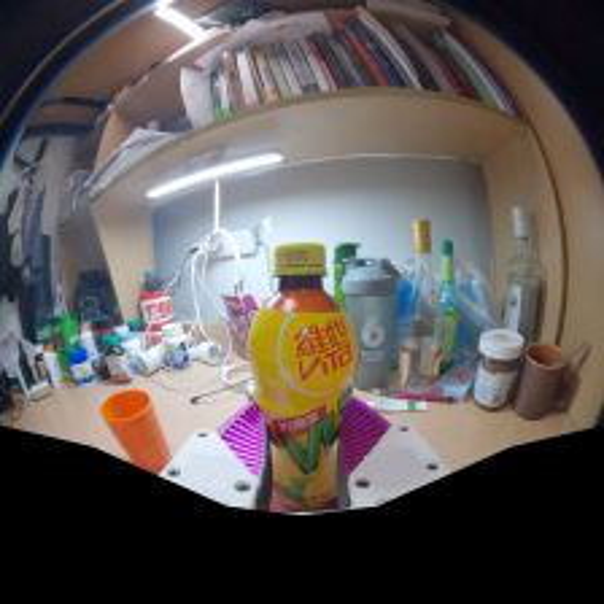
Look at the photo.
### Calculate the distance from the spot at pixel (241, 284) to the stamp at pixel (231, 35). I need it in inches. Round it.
I don't see the stamp anywhere in the frame.

